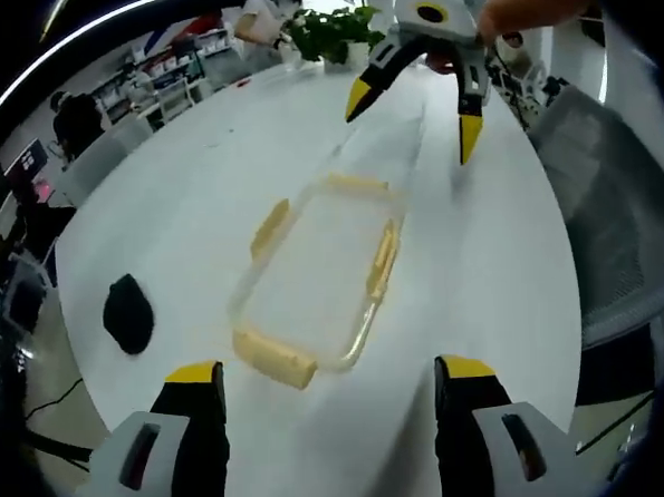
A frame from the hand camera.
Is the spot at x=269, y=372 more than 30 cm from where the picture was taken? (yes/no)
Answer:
no
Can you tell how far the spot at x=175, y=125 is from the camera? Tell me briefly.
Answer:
62.8 cm from the camera.
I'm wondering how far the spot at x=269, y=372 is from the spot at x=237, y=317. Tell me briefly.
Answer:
Around 5.5 cm.
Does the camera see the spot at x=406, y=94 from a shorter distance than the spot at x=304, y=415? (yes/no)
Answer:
no
